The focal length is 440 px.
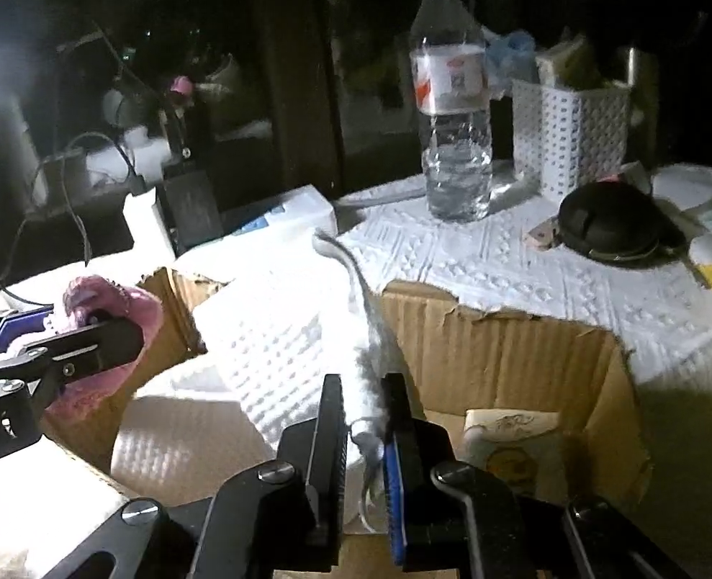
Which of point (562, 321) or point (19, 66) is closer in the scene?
point (562, 321)

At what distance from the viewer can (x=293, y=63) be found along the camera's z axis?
0.419m

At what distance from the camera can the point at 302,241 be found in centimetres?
38.3

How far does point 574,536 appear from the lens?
2.37 inches

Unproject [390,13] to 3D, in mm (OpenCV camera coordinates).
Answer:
(36, -292, 404)

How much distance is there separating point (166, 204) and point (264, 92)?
0.601 ft

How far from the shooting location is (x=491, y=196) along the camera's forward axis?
16.73 inches

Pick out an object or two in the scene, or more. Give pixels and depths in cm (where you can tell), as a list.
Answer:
- white waffle-weave cloth (281, 346): 13.7 cm
- white perforated basket (573, 137): 35.2 cm
- water bottle (452, 101)
- black round case (613, 224): 29.0 cm

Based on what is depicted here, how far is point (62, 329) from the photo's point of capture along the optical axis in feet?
0.505

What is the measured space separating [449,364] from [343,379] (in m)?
0.108

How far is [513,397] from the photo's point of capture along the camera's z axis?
0.664 feet

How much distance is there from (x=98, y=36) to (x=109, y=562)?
1.545ft

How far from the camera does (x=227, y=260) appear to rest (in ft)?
1.201

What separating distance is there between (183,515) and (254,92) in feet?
1.472

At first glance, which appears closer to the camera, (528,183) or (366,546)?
(366,546)

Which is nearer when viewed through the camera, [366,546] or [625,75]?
[366,546]

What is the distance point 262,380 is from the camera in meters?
0.137

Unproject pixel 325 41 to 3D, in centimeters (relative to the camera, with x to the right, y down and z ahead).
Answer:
(-3.3, -25.8, 41.1)
